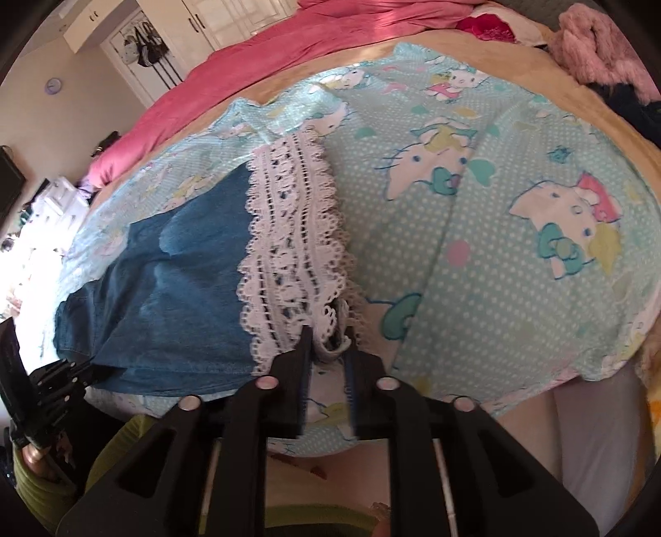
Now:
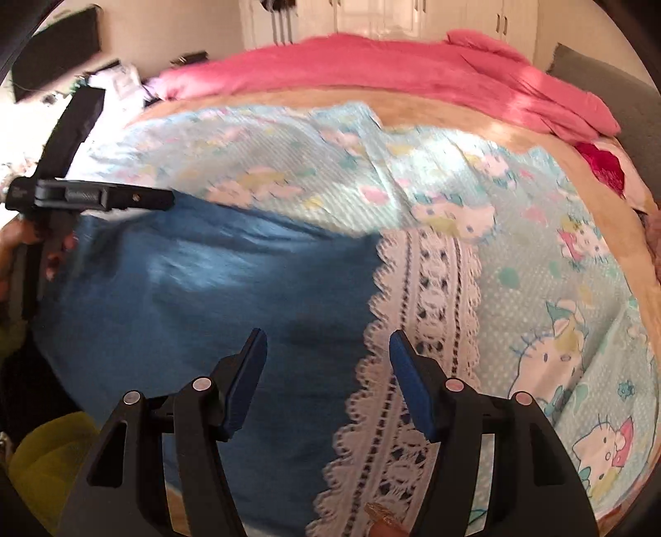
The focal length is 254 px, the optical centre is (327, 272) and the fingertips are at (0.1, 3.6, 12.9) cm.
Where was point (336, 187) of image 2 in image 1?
[235, 160]
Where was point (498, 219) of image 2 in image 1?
[351, 106]
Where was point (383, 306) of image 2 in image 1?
[255, 203]
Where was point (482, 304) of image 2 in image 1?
[339, 159]
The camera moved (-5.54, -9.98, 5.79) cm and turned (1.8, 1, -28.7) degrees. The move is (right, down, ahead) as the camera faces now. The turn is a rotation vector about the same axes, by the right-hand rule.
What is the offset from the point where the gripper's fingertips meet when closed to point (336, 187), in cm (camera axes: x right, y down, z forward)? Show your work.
Same point in image 1: (235, 160)
Lens distortion: too large to triangulate
Depth ≈ 25.4 cm
Right of the camera ≈ 1.0 cm
Down from the camera ≈ -8.8 cm
From the fingertips = (right, down, depth) − fingertips = (1.0, -8.8, 25.4) − (0.1, 3.6, 12.9) = (0.9, -12.4, 12.5) cm
Is that point where the fingertips would close? no
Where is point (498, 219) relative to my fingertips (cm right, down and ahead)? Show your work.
Same point in image 1: (351, 106)
Lens distortion: too large to triangulate
Depth ≈ 21.0 cm
Right of the camera ≈ 17.3 cm
Down from the camera ≈ -5.3 cm
From the fingertips = (right, down, depth) − fingertips = (17.3, -5.3, 21.0) − (0.1, 3.6, 12.9) = (17.2, -8.9, 8.1) cm
Is that point where the fingertips would close? no
